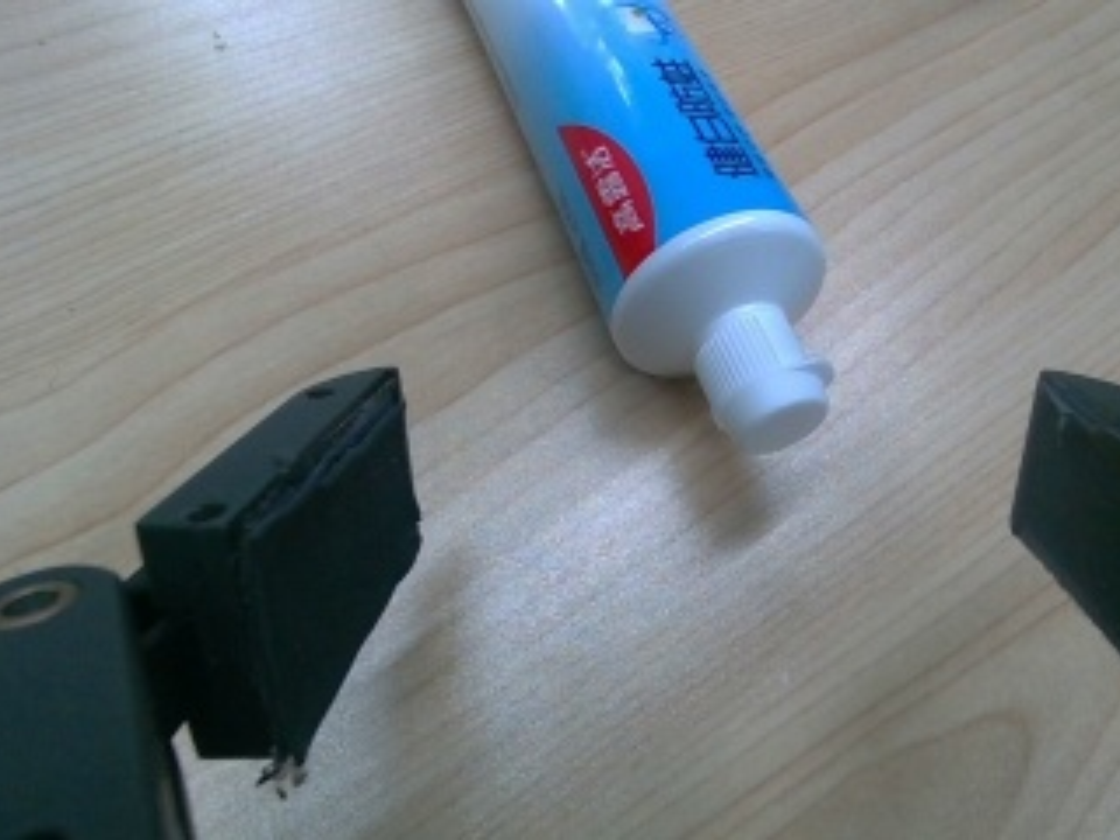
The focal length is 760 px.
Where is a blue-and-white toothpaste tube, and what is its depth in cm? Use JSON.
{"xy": [698, 243], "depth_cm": 11.3}
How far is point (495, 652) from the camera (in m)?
0.12
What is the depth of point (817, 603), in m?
0.13
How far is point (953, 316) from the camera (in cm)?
15.8
